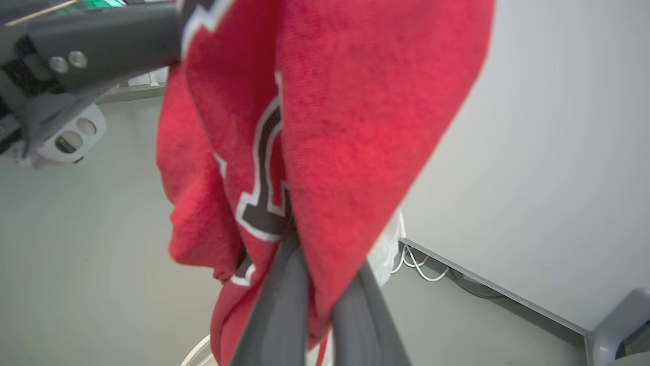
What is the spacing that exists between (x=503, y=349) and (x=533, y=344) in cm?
8.7

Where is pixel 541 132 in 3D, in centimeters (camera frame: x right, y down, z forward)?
(42.1, -9.3, 46.4)

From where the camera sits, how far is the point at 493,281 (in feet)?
2.06

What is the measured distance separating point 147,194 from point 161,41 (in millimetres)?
1017

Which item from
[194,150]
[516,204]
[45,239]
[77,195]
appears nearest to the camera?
[194,150]

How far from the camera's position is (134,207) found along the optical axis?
2.765 ft

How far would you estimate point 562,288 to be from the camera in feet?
1.74

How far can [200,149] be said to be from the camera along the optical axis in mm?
82

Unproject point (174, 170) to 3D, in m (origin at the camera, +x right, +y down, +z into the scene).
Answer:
(-0.052, -0.004, 0.086)

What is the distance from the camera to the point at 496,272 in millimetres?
616

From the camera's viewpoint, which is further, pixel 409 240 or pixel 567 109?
pixel 409 240

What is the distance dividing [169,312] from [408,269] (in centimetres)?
66.2

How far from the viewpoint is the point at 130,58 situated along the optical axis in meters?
0.08

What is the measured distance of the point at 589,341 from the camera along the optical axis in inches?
20.11

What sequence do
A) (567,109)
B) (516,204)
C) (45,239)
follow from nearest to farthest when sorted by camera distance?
(567,109) < (516,204) < (45,239)

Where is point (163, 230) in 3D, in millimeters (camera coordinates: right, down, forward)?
(-533, 162, 816)

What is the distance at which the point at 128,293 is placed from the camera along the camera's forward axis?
2.057ft

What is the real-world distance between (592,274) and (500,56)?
19.21 inches

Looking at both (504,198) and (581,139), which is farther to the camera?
(504,198)

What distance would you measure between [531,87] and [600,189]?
0.749 feet

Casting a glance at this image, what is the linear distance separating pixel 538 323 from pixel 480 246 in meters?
0.27

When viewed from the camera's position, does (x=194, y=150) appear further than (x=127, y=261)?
No

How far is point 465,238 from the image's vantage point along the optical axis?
640mm
